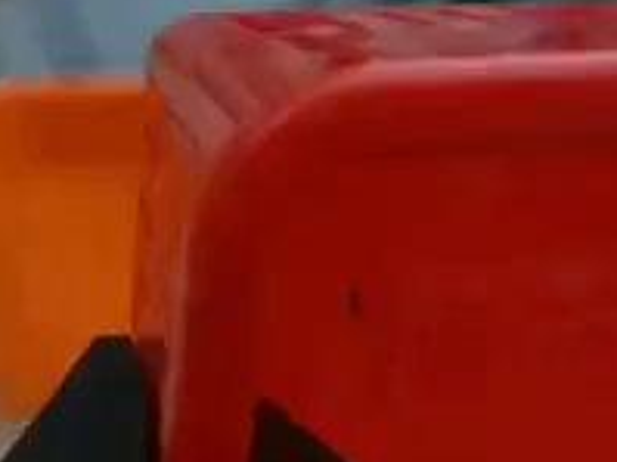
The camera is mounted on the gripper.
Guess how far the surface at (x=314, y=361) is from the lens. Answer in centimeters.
I'd say 15.2 cm.
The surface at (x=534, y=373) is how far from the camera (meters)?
0.171 m from the camera.
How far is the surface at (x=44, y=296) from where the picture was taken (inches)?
It's about 14.0 in away.
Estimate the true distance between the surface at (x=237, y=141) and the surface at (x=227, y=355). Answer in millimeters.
That's roughly 16 mm.
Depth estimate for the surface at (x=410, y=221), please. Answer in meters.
0.151 m, roughly.
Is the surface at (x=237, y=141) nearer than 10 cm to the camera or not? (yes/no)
yes
